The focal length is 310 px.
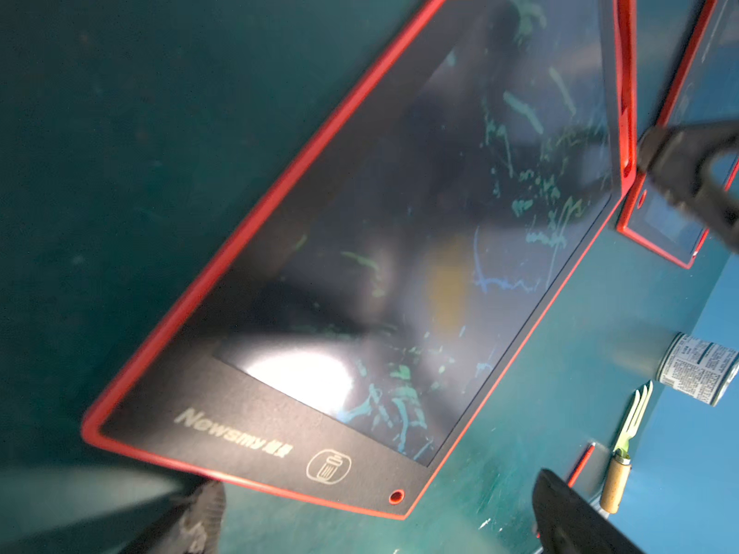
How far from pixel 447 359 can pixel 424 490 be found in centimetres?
7.4

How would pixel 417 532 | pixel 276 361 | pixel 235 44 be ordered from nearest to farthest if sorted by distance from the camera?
pixel 235 44
pixel 276 361
pixel 417 532

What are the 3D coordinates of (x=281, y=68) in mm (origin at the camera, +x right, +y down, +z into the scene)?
(-19, -42, 71)

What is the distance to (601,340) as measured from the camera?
239mm

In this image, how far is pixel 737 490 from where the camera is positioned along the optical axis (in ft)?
1.454

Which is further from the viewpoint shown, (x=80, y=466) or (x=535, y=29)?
(x=535, y=29)

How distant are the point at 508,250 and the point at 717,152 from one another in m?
0.066

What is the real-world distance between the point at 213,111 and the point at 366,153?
0.121 ft

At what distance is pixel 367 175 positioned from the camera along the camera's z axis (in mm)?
89

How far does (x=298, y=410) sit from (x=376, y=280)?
0.152 ft

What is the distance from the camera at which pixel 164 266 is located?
0.227ft

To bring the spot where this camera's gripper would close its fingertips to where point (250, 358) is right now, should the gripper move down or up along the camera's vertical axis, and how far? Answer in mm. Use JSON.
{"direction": "up", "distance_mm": 36}

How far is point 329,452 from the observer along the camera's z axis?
111 millimetres

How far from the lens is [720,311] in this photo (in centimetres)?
45.1

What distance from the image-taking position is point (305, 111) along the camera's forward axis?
0.250 feet

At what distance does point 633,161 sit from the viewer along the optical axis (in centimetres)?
16.8

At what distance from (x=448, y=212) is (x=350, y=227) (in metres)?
0.039

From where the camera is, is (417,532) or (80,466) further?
(417,532)

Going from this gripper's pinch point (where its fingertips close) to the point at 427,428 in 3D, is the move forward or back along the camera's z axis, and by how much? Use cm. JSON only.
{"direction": "forward", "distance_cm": 4.9}

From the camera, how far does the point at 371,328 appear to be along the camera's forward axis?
0.106 m

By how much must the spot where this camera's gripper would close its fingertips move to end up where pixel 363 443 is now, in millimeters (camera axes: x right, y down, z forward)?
(-5, 6, 28)

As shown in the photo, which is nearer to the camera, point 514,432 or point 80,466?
point 80,466

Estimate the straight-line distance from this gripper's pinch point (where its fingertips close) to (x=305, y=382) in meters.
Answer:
0.035

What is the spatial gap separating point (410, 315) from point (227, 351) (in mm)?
62

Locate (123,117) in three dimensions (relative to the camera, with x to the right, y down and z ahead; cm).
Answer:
(-4.5, -2.7, 6.0)

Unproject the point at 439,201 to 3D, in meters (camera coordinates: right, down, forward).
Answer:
(0.024, -0.023, 0.106)

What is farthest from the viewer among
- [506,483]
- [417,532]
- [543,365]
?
[506,483]
